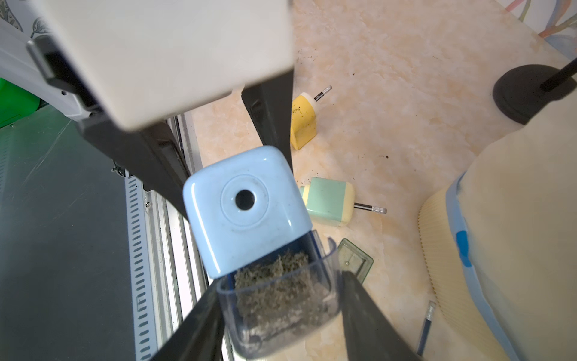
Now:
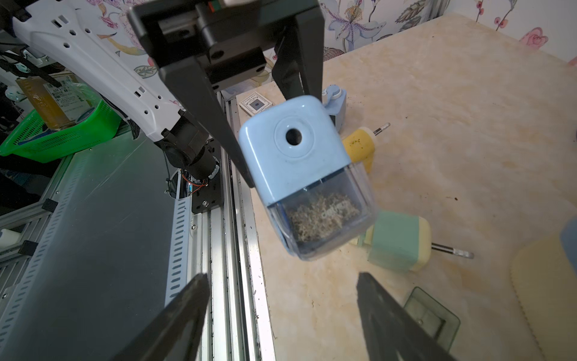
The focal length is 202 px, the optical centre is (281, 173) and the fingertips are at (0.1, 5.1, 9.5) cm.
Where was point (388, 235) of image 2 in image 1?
[319, 200]
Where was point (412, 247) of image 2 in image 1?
[337, 209]
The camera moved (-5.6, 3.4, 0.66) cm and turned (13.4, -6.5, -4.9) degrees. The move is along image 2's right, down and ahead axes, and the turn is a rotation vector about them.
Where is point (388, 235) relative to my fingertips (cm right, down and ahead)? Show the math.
Match in image 1: (319, 200)
Lens distortion: small
Corrected for the turn = (319, 200) rotated by (-13.4, 6.5, 4.9) degrees = (342, 257)
Disparity in x = 342 - 388 = -46 px
Pixels from centre = 342 - 281 = 61 px
Depth = (focal length * move right - pixels from centre * move ahead) / disparity = (202 * (-5.6) - 61 * 0.66) / (-46) = (-1131.2 - 40.26) / (-46) = -1171.46 / (-46) = 25.5 cm
Right of the camera ≈ 13.6 cm
Down from the camera ≈ 7.3 cm
From the fingertips = (right, down, depth) - fingertips = (13.6, 7.3, 25.5) - (0.1, 5.1, 9.5) = (13.5, 2.2, 16.0) cm
Between the fingers? no
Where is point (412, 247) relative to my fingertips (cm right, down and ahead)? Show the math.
Match in image 1: (337, 209)
Lens distortion: small
Corrected for the turn = (337, 209) rotated by (-13.4, 6.5, 4.9) degrees = (362, 270)
Disparity in x = 362 - 412 = -50 px
Pixels from centre = 362 - 281 = 81 px
Depth = (focal length * move right - pixels from centre * move ahead) / disparity = (202 * (-5.6) - 81 * 0.66) / (-50) = (-1131.2 - 53.46) / (-50) = -1184.66 / (-50) = 23.7 cm
Right of the camera ≈ 15.4 cm
Down from the camera ≈ 8.1 cm
From the fingertips = (right, down, depth) - fingertips = (15.4, 8.1, 23.7) - (0.1, 5.1, 9.5) = (15.3, 3.0, 14.2) cm
Between the fingers? no
